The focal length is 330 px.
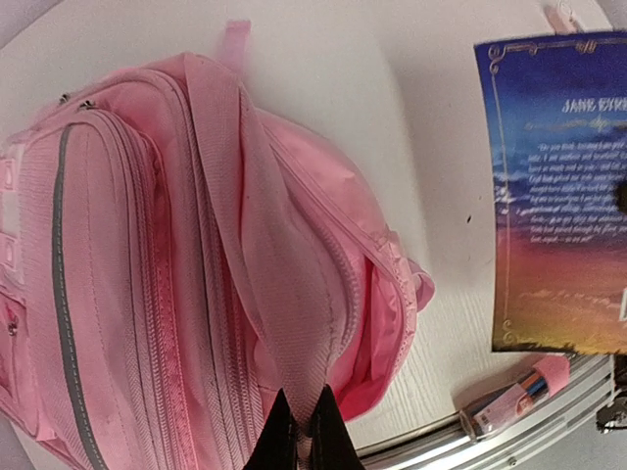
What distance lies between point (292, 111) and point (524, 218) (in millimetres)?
229

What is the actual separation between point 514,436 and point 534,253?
0.260 m

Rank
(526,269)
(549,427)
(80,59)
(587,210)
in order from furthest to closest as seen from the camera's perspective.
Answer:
(80,59)
(549,427)
(526,269)
(587,210)

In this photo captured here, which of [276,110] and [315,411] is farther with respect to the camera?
[276,110]

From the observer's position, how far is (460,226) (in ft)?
0.989

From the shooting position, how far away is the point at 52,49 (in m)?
0.336

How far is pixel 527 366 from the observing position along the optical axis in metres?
0.293

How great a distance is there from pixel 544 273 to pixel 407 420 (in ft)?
0.699

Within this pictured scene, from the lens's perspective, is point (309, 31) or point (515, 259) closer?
point (515, 259)

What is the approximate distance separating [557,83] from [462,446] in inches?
14.12

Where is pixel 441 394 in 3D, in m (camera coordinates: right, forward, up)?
(0.143, 0.299, -0.171)

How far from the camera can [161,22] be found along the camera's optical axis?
0.325 meters

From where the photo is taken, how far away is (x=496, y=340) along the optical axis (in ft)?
0.698

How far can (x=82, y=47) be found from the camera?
33.2 centimetres

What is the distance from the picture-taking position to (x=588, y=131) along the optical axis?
0.150 m

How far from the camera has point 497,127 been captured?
7.13 inches

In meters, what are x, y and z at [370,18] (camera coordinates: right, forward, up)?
(0.073, 0.311, 0.232)
